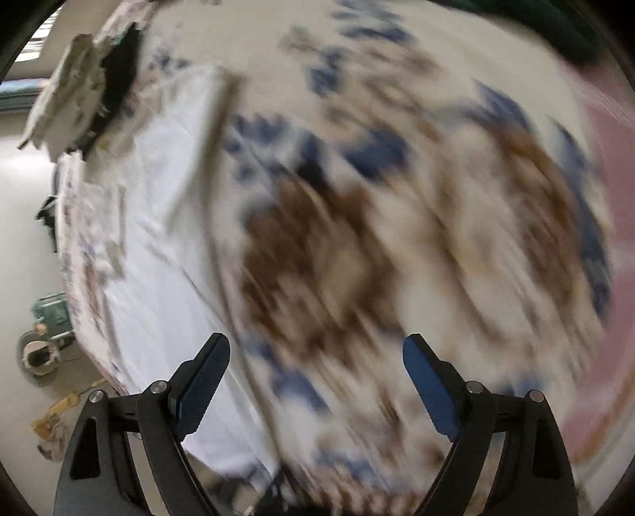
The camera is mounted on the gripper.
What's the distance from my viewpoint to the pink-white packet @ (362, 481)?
I can't tell, because I don't see any pink-white packet.
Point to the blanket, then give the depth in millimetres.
(397, 218), 164mm
